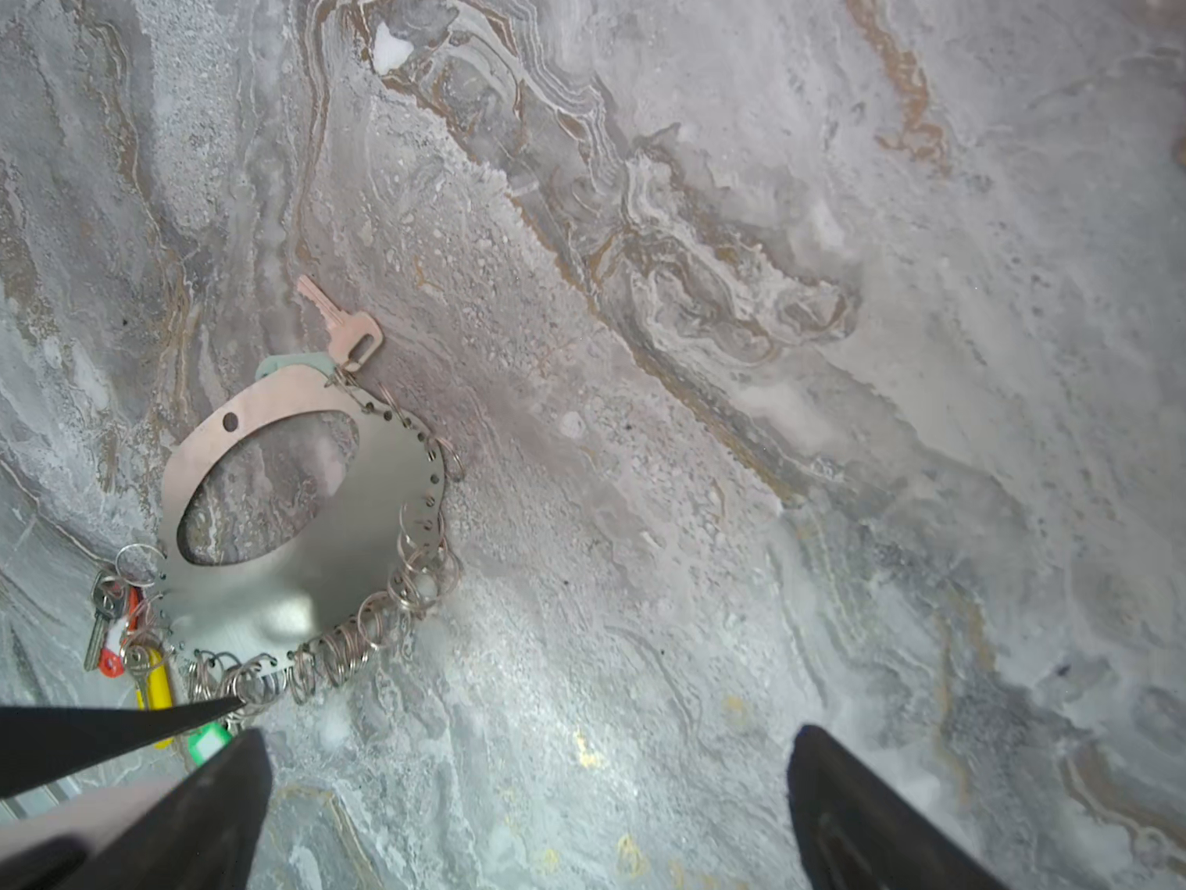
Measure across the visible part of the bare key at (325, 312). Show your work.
Real span ~ 5.0 cm
Edge pixels: (297, 283), (370, 357)
Span in pixels = sqrt((370 - 297)**2 + (357 - 283)**2) = 104 px
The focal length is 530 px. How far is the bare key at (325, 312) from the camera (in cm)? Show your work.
Depth = focal length * real span / span in pixels = 530 * 5.0 / 104 = 25.5 cm
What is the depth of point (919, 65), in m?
0.185
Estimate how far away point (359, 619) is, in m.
0.241
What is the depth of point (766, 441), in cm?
19.9
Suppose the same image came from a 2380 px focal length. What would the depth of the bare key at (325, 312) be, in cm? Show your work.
Depth = focal length * real span / span in pixels = 2380 * 5.0 / 104 = 114.4 cm
